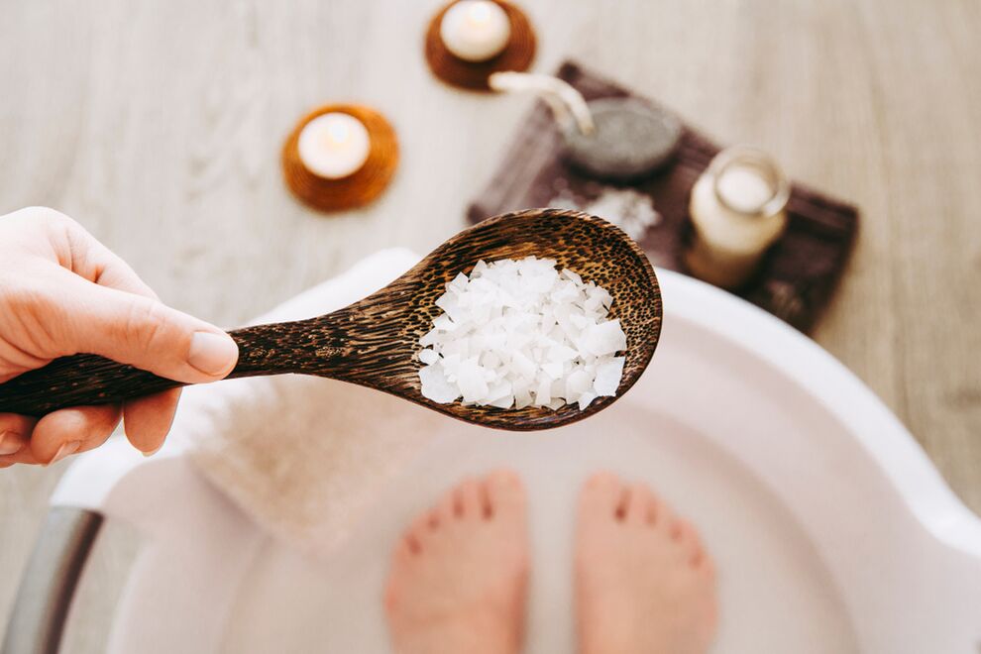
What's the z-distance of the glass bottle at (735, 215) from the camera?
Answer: Looks like 74.6 cm.
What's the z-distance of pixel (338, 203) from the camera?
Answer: Looks like 86.4 cm.
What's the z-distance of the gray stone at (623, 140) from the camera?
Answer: Looks like 82.4 cm.
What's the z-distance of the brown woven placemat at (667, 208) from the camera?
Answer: Looks like 82.6 cm.
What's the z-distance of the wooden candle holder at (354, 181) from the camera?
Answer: Looks like 86.0 cm.
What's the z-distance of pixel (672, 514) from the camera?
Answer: Looks like 82.9 cm.
